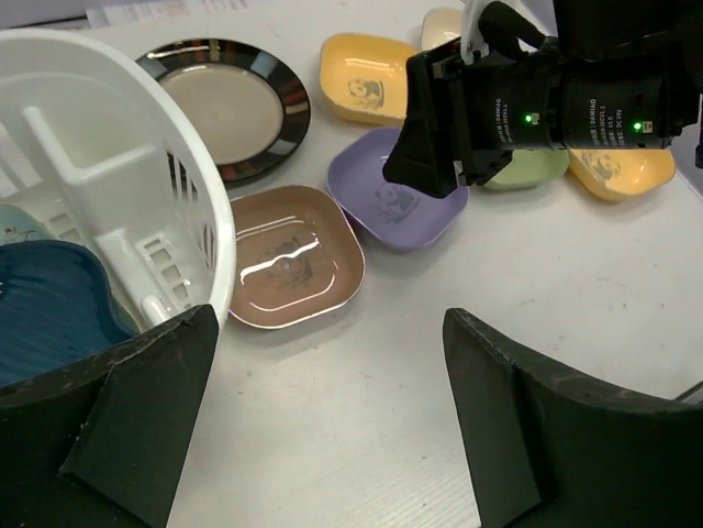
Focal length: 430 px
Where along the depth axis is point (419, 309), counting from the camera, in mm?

449

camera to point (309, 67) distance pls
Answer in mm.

581

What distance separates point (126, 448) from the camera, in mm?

91

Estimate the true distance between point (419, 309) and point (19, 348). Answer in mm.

355

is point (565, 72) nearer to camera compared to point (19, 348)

yep

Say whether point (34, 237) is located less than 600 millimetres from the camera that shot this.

yep

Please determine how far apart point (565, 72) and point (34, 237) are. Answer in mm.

441

